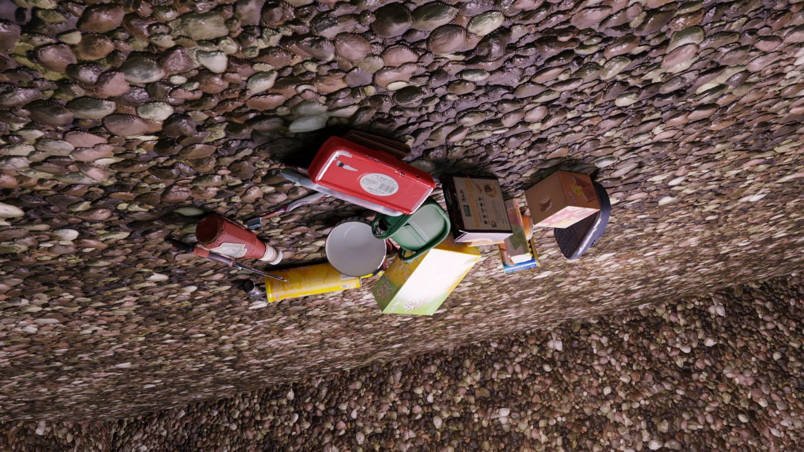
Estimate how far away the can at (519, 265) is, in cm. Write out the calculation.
Opposite edges: (500, 259), (537, 252)
Actual size ≈ 8.6 cm
Size in the image = √((537 − 500)² + (259 − 252)²) = 38 px
Focal length ≈ 580 px
Depth = focal length × actual size / size in the image = 580 × 8.6 / 38 = 131.3 cm
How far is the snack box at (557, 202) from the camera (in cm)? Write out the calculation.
Opposite edges: (530, 214), (592, 183)
Actual size ≈ 13.5 cm
Size in the image = √((592 − 530)² + (214 − 183)²) = 69 px
Depth = focal length × actual size / size in the image = 580 × 13.5 / 69 = 113.5 cm
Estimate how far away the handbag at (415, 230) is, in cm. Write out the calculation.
Opposite edges: (375, 237), (434, 199)
Actual size ≈ 12.5 cm
Size in the image = √((434 − 375)² + (237 − 199)²) = 70 px
Depth = focal length × actual size / size in the image = 580 × 12.5 / 70 = 103.6 cm
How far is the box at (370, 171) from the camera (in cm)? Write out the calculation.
Opposite edges: (313, 157), (426, 198)
Actual size ≈ 18.1 cm
Size in the image = √((426 − 313)² + (198 − 157)²) = 120 px
Depth = focal length × actual size / size in the image = 580 × 18.1 / 120 = 87.5 cm
